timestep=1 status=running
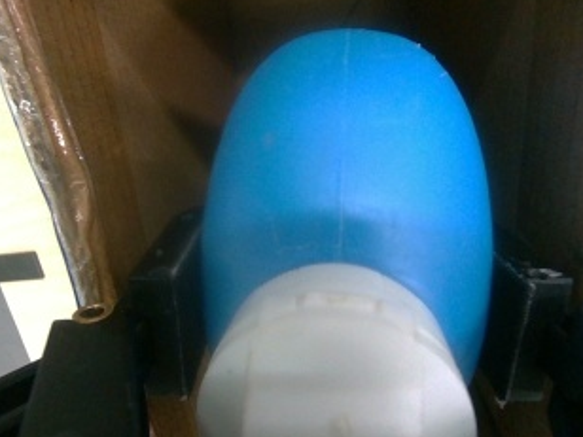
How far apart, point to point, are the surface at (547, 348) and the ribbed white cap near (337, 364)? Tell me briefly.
Somewhere around 4.6 centimeters.
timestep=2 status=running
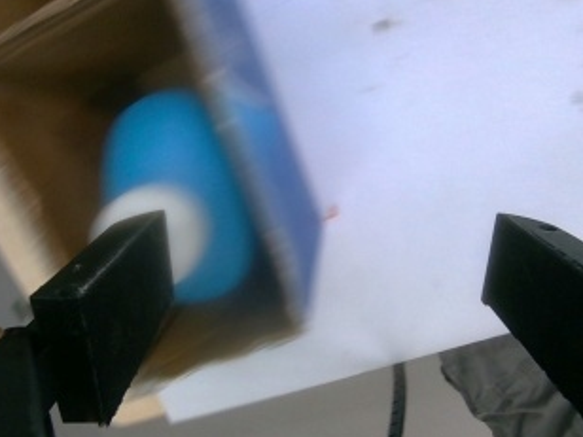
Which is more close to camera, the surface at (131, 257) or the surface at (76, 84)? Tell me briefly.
It looks like the surface at (131, 257) is nearer.
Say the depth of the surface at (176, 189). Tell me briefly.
Around 17.6 centimeters.
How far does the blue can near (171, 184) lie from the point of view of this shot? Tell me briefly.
Roughly 17.6 centimeters from the viewpoint.
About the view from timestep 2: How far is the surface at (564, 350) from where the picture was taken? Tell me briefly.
It's roughly 7.7 centimeters from the lens.
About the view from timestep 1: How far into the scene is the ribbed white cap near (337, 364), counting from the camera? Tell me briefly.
Depth: 5.4 centimeters.
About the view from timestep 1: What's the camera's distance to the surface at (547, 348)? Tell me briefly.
Around 7.4 centimeters.
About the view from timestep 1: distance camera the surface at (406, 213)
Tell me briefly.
It's roughly 7.0 centimeters from the lens.
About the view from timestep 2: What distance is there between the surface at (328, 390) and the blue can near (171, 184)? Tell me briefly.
My estimate is 109.2 centimeters.
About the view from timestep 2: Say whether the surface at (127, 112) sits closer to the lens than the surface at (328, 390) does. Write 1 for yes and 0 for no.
1
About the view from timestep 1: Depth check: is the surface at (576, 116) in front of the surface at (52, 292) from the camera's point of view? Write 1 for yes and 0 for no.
1
